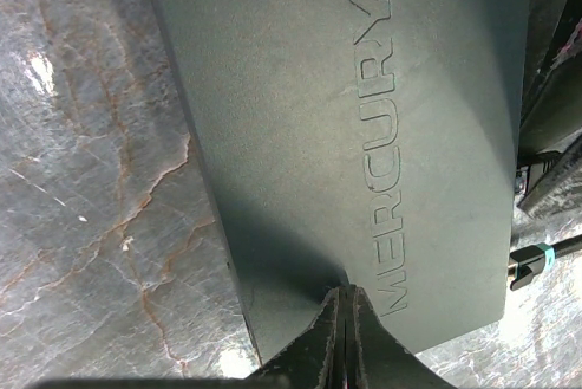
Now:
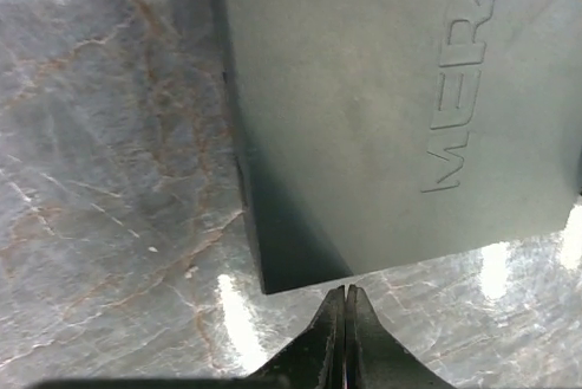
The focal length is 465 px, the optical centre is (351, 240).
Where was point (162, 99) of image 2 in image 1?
[64, 53]
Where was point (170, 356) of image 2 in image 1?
[122, 346]
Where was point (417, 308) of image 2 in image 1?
hidden
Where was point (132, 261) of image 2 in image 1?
[63, 234]
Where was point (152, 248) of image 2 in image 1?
[82, 218]
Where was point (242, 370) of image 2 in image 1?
[203, 361]
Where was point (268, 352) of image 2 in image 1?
[230, 338]
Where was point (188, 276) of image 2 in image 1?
[124, 248]
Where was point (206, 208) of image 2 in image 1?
[129, 170]
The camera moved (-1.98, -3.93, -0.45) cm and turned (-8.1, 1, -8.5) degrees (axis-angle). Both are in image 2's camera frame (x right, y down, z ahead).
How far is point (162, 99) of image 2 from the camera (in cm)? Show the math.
Match in image 1: (64, 53)
Lens distortion: small
Corrected for the turn = (64, 53) rotated by (8.1, -1, 8.5) degrees = (68, -77)
Disparity in y = -77 − 99 = -176 px
Pixels from centre = -77 − 240 = -317 px
Depth = (focal length × move down − pixels from centre × move ahead) ÷ disparity = (465 × (-3.93) − (-317) × (-0.45)) ÷ (-176) = (-1827.45 − 142.65) ÷ (-176) = -1970.1 ÷ (-176) = 11.2 cm
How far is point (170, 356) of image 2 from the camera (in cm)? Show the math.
Match in image 1: (122, 346)
Lens distortion: small
Corrected for the turn = (122, 346) rotated by (8.1, -1, 8.5) degrees = (108, 244)
Disparity in y = 244 − 356 = -112 px
Pixels from centre = 244 − 240 = 4 px
Depth = (focal length × move down − pixels from centre × move ahead) ÷ disparity = (465 × (-3.93) − 4 × (-0.45)) ÷ (-112) = (-1827.45 − (-1.8)) ÷ (-112) = -1825.65 ÷ (-112) = 16.3 cm
